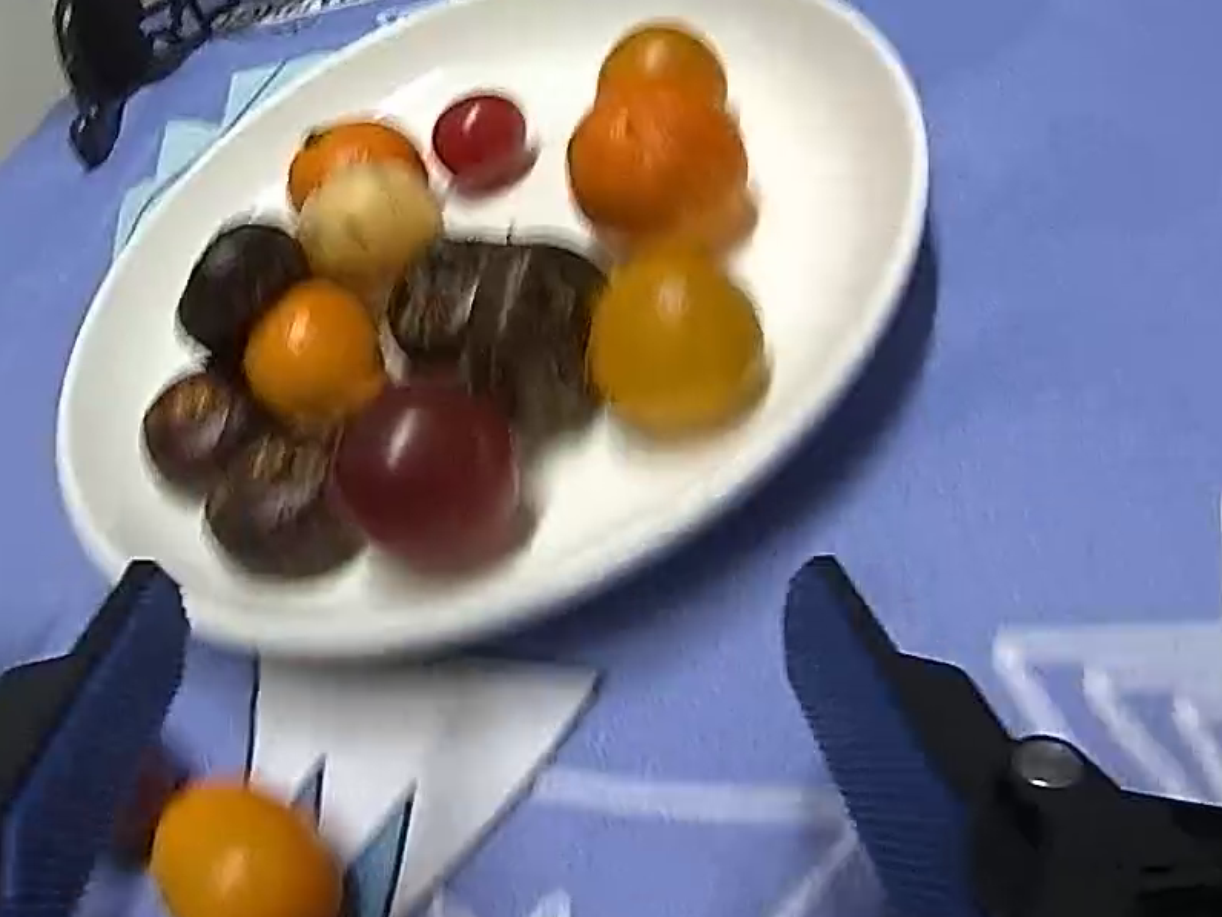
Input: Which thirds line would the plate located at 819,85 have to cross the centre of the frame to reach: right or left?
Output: left
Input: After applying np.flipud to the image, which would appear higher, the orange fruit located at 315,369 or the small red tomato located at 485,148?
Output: the orange fruit
